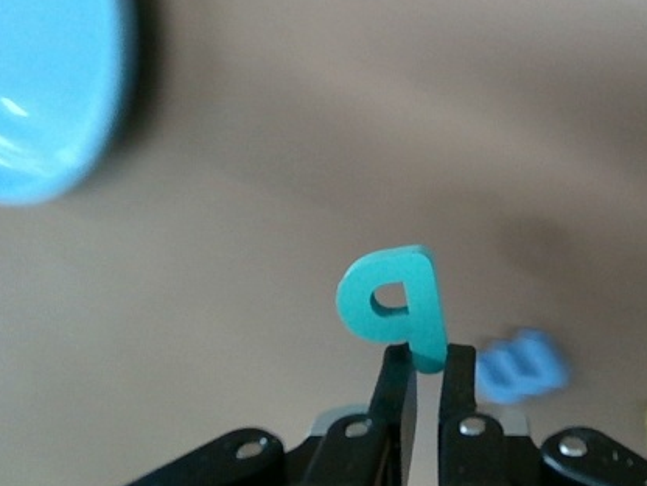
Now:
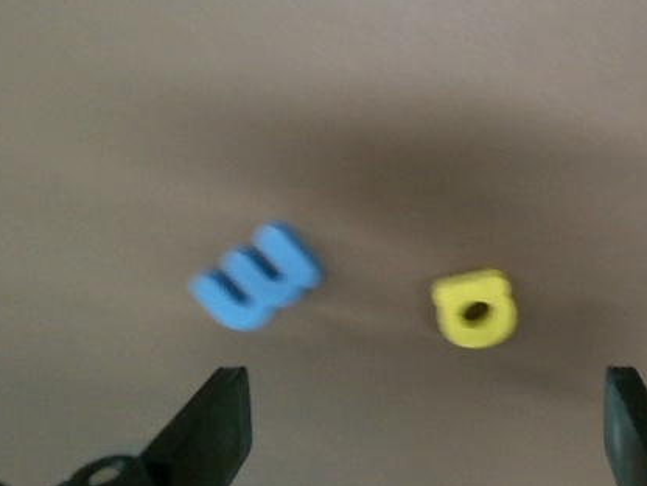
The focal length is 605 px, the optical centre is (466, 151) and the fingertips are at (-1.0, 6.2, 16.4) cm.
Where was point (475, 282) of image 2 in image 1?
out of view
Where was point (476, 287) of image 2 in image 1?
out of view
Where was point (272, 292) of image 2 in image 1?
[528, 384]
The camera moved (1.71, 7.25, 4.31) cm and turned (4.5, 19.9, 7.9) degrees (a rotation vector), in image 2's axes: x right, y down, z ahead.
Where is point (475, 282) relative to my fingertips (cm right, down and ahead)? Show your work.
Match in image 1: out of view, so can't triangulate
Estimated depth ≈ 20.1 cm
Right of the camera = (x − centre x) × depth ÷ focal length = (475 − 466) × 20.1 ÷ 605 = 0.3 cm
Down from the camera = (y − centre y) × depth ÷ focal length = (282 − 151) × 20.1 ÷ 605 = 4.4 cm
Offset = (right, down, depth) − fingertips = (0.3, 4.4, 20.1) − (-1.0, 6.2, 16.4) = (1.3, -1.8, 3.7) cm
Between the fingers? no
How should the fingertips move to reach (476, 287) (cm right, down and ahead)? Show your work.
Match in image 1: out of view, so can't triangulate
Estimated depth ≈ 20.1 cm
Right of the camera = (x − centre x) × depth ÷ focal length = (476 − 466) × 20.1 ÷ 605 = 0.3 cm
Down from the camera = (y − centre y) × depth ÷ focal length = (287 − 151) × 20.1 ÷ 605 = 4.5 cm
Offset = (right, down, depth) − fingertips = (0.3, 4.5, 20.1) − (-1.0, 6.2, 16.4) = (1.3, -1.7, 3.7) cm
Between the fingers? no
